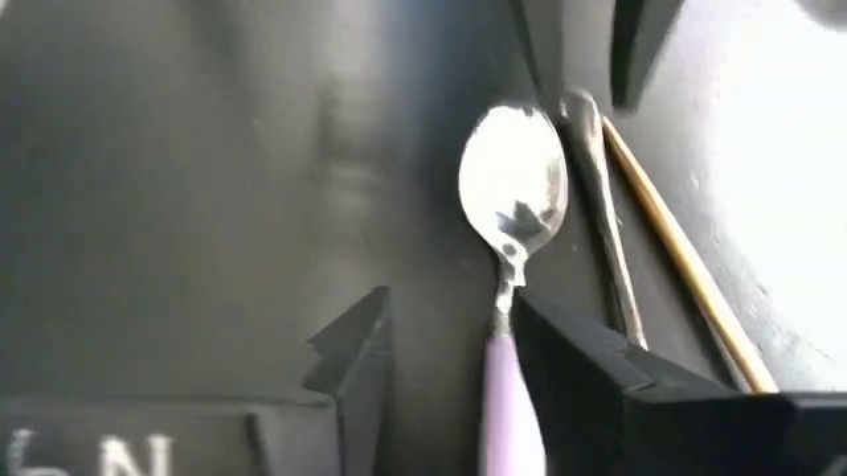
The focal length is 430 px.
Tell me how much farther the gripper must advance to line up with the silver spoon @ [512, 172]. Approx. 0.052m
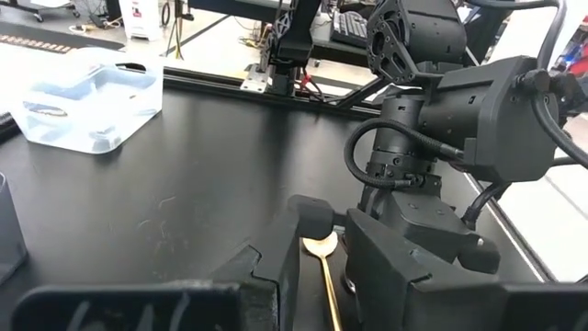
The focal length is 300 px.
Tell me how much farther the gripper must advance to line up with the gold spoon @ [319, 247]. Approx. 0.184m
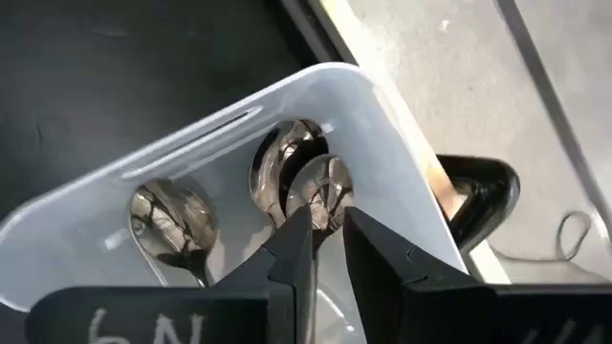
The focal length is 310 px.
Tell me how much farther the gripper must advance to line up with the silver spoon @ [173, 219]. Approx. 0.036m
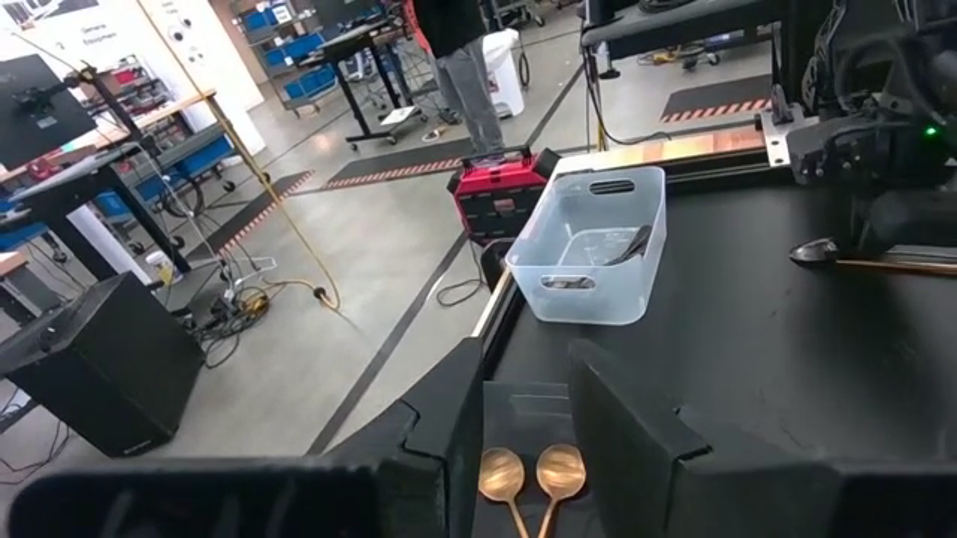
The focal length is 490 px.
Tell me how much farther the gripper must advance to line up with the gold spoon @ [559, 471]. Approx. 0.188m
